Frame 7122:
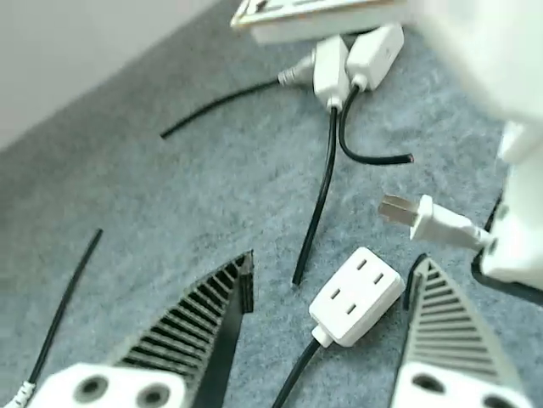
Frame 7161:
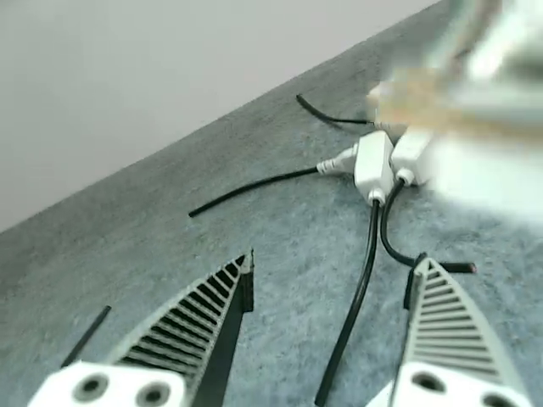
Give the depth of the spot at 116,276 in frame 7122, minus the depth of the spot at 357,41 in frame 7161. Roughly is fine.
-9 inches

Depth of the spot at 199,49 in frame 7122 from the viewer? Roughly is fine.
around 16 inches

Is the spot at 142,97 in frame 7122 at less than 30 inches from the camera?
yes

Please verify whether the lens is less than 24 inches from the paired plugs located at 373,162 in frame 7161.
yes

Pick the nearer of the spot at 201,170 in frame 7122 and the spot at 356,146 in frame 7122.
the spot at 356,146 in frame 7122

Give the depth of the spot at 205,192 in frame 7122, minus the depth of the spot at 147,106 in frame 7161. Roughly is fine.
-8 inches

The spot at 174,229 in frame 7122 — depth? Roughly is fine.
around 11 inches

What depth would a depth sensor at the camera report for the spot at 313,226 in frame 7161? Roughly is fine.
around 11 inches

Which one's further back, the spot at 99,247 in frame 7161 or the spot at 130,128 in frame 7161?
the spot at 130,128 in frame 7161

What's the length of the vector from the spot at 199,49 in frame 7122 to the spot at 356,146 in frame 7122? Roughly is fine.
around 9 inches

